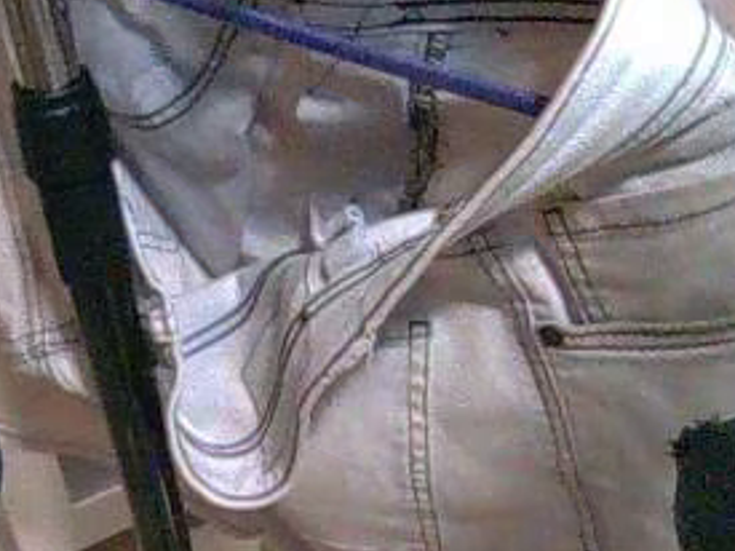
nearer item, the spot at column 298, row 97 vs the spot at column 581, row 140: the spot at column 581, row 140
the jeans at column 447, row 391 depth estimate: 37.5 cm
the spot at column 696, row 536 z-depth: 10.0 cm
